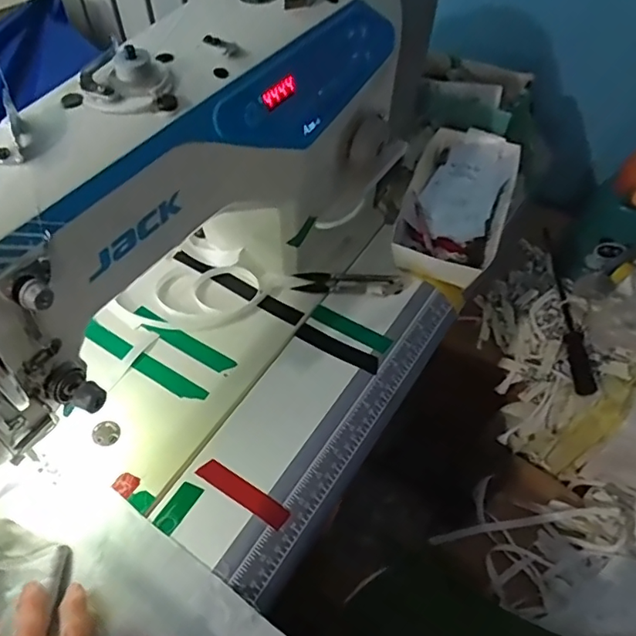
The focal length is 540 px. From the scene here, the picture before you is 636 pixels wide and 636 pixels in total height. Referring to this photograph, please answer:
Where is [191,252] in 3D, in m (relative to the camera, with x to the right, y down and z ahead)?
(-0.130, -0.065, 0.549)

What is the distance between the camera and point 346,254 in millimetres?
560

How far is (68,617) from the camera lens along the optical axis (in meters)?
0.299

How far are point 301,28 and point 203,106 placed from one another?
99 millimetres

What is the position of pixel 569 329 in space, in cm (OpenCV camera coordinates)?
(32.5, 2.0, 73.4)

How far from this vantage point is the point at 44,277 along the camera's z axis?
0.257 m

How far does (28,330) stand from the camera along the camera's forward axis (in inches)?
10.64

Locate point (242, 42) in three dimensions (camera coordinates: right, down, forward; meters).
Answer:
(-0.048, -0.167, 0.348)

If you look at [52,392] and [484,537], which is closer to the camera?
[52,392]

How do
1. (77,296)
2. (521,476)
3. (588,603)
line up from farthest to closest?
1. (521,476)
2. (588,603)
3. (77,296)

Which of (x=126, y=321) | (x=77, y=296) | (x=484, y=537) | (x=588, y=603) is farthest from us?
(x=484, y=537)

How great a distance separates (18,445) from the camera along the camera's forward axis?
313 mm

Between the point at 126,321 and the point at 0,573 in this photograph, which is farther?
the point at 126,321

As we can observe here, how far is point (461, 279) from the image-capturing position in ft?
1.724

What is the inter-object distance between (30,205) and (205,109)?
0.383ft

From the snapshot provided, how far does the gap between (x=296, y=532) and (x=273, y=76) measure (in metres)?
0.314

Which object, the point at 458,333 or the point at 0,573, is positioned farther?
the point at 458,333

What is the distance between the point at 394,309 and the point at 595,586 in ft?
1.386

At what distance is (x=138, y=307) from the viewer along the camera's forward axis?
496mm

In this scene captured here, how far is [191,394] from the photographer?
44.3 centimetres

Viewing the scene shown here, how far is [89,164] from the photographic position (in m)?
0.272

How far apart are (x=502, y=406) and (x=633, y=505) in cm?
20.6

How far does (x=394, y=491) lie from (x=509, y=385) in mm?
586
